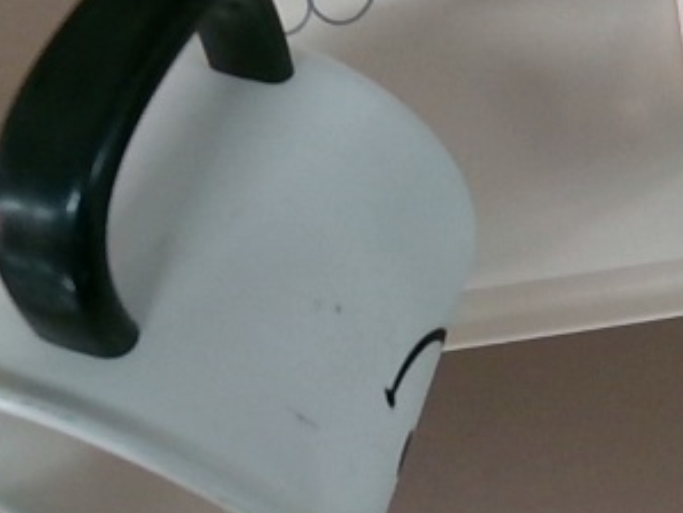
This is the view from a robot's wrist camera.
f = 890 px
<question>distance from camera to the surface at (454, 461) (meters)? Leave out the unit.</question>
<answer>0.365</answer>
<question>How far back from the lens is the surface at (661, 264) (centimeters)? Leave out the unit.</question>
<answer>31.7</answer>
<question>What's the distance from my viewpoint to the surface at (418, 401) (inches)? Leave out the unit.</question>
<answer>6.5</answer>
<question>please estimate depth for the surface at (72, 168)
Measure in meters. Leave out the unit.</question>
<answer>0.104</answer>
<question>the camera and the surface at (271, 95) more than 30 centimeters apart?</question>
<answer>nope</answer>
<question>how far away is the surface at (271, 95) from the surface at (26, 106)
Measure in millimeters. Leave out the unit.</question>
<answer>57</answer>
